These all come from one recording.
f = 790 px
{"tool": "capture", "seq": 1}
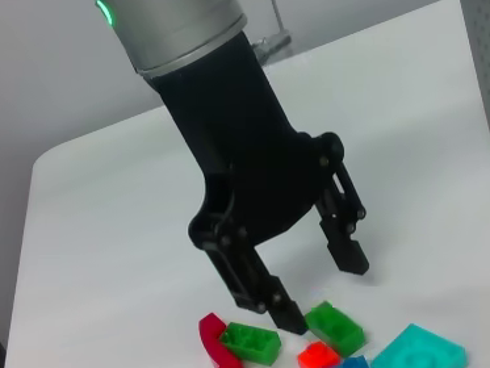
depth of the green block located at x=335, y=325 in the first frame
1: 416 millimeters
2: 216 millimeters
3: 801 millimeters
1
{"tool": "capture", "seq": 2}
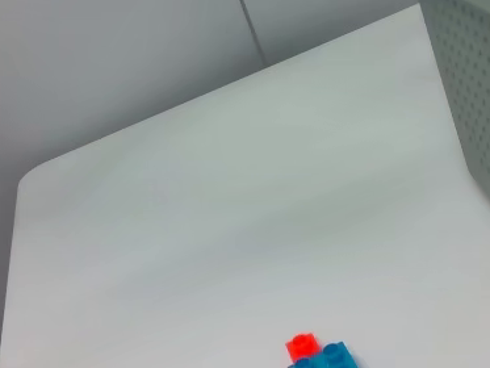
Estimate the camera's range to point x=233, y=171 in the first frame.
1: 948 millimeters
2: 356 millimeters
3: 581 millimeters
2
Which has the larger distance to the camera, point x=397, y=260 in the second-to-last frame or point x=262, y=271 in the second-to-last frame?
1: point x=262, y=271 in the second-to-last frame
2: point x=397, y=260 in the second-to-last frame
2
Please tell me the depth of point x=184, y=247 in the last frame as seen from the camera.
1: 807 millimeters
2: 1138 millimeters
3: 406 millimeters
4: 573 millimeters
4
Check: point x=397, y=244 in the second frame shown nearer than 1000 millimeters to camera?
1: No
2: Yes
2
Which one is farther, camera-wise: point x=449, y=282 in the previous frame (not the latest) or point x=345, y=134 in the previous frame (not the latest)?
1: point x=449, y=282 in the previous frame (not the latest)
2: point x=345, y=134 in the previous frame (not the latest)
2
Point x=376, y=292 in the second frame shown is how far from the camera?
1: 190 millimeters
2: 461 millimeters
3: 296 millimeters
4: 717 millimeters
2
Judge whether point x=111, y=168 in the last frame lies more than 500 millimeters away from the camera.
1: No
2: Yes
2
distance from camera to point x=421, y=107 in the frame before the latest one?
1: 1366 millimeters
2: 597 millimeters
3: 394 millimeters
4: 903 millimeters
2
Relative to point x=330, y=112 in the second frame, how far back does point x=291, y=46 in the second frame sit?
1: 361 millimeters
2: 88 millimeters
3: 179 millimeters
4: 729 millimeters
3
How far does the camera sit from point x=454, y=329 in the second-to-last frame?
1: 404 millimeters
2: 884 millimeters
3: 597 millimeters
1
